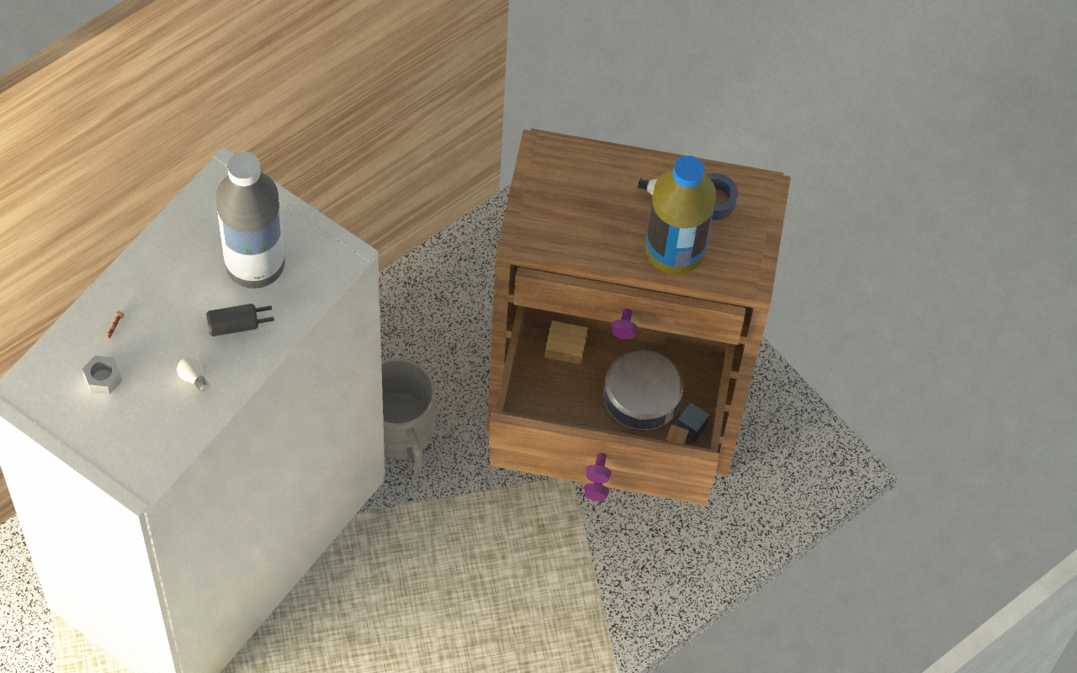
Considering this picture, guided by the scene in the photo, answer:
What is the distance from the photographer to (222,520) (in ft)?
8.608

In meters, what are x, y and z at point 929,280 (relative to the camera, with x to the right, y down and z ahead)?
(0.627, -0.090, 4.121)

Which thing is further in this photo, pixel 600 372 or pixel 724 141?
pixel 724 141

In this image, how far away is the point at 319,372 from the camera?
2.618m

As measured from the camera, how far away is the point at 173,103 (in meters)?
2.879

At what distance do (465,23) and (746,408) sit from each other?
0.595m

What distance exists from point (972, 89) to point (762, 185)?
164.3 centimetres

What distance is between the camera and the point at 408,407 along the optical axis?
3078 millimetres

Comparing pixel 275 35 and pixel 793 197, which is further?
pixel 793 197

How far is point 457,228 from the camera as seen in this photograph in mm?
3203

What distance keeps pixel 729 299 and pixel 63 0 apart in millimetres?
1974

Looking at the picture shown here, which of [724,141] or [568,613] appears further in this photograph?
[724,141]

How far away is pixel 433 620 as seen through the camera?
9.694 ft

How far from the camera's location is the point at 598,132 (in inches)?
166.49

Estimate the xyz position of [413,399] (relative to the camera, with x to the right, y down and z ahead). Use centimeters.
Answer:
(-15.0, 7.5, 308.4)

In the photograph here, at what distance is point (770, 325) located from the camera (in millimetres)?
4070

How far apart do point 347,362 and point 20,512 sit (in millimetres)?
380

